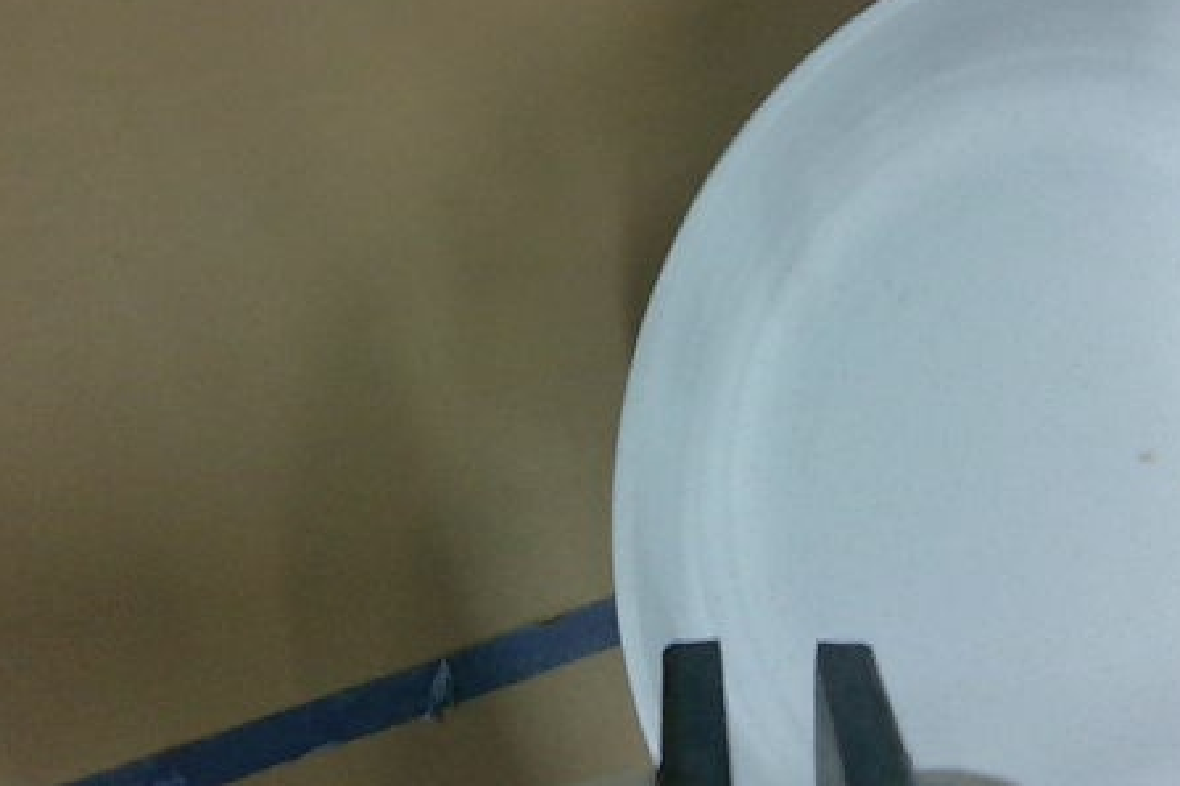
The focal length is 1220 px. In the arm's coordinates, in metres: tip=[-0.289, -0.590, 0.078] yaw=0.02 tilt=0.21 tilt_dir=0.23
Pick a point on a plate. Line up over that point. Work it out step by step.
Plate: pixel (1073, 365)
Spot straight below the gripper: (673, 579)
Error right in the image: about 0.083 m
Error up in the image: about 0.034 m
Image right, in the arm's axes = (cos(yaw), sin(yaw)) = (cos(0.02), sin(0.02)) = (1.000, 0.020)
Image up, in the arm's axes = (-sin(yaw), cos(yaw)) = (-0.020, 1.000)
Move = error right * image right + error up * image up = 0.083 * (1.000, 0.020) + 0.034 * (-0.020, 1.000) = (0.082, 0.036) m
Target = tip + move = (-0.289, -0.590) + (0.082, 0.036) = (-0.207, -0.554) m
Distance to move = sqrt(0.082^2 + 0.036^2) = 0.090 m
Lined up before the move (within 0.02 m)? 0.090 >= 0.02, so no
